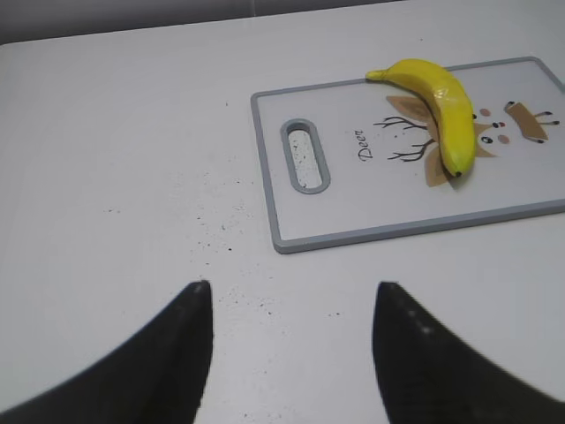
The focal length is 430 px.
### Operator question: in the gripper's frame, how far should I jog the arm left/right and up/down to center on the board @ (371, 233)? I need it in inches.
3.0 in right and 3.8 in down

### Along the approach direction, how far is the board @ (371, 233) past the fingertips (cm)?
26.3 cm

